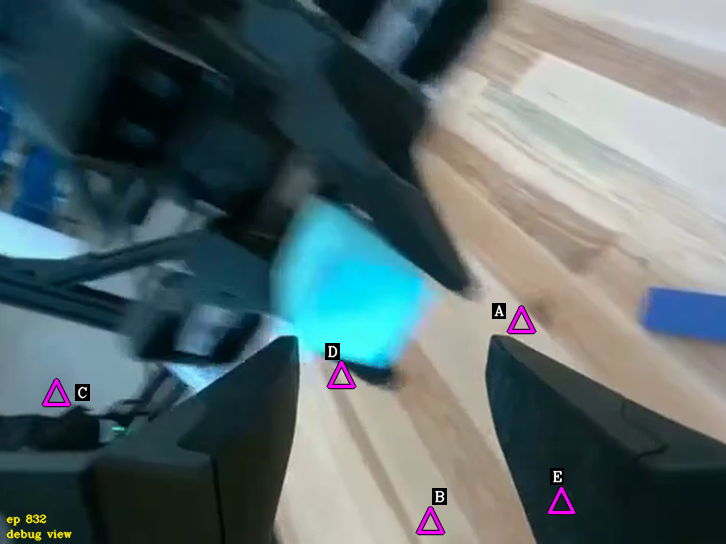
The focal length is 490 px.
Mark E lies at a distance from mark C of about 352.0 cm.
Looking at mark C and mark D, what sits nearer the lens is mark D.
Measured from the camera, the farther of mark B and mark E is mark B.
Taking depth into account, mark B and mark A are 16.7 cm apart.
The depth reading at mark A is 37.9 cm.
